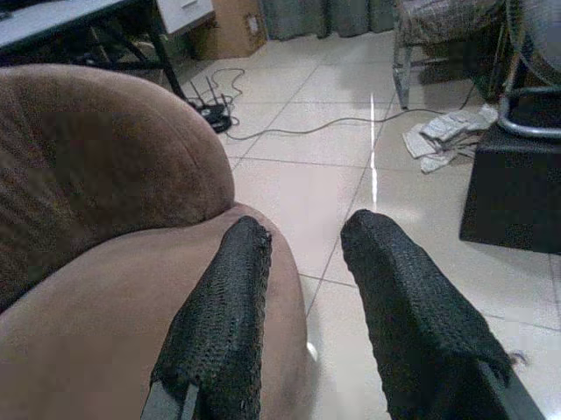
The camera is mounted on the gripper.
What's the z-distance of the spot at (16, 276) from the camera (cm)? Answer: ~64.6cm
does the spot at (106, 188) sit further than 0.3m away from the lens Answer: yes
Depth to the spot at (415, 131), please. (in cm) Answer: ~143.0cm
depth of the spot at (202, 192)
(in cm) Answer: ~68.0cm
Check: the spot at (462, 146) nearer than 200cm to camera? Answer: yes
